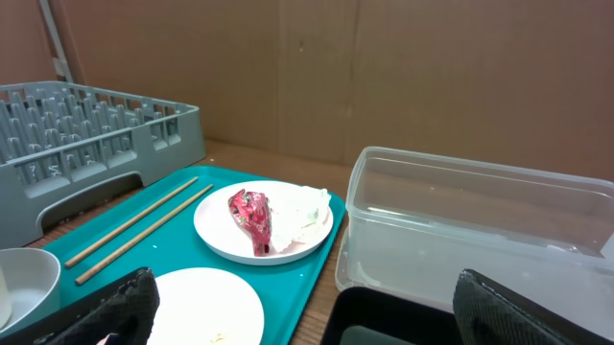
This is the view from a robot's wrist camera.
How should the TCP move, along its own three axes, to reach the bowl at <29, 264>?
left by 26.8 cm, down by 13.5 cm, forward by 16.1 cm
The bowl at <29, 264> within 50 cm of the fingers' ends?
yes
